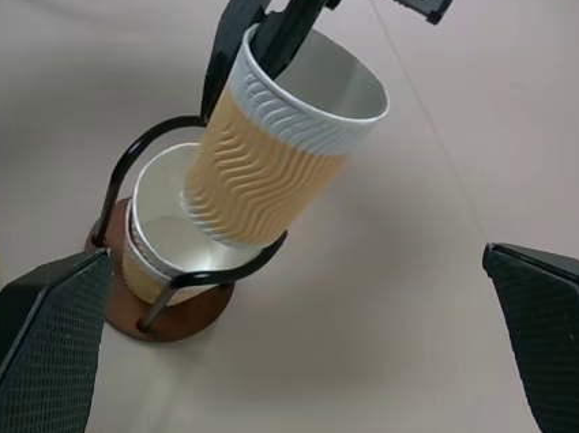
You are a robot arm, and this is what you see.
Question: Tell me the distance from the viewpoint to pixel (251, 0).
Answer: 223 millimeters

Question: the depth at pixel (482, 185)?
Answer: 539 millimeters

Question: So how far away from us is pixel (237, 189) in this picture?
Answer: 224 millimeters

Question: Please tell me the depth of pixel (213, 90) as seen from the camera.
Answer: 236 millimeters

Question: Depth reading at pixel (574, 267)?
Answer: 86 millimeters

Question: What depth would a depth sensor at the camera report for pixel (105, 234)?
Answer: 349 millimeters

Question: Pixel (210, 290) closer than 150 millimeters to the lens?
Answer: no

